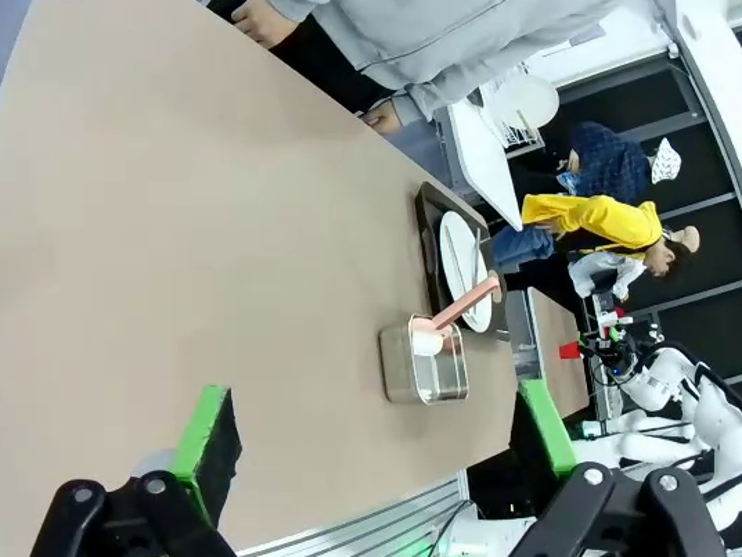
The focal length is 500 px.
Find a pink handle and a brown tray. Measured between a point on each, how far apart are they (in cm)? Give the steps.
Pink handle: at (447, 316), depth ≈ 70.2 cm
Brown tray: at (432, 202), depth ≈ 100.0 cm
Gap in the image plane ≈ 19.2 cm
Depth gap = 100.0 - 70.2 = 29.8 cm
Straight-line distance = sqrt(gap in the image plane^2 + depth gap^2) = sqrt(19.2^2 + 29.8^2) = 35.4 cm
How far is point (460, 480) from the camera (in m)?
1.113
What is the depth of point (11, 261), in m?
0.288
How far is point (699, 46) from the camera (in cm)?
376.7
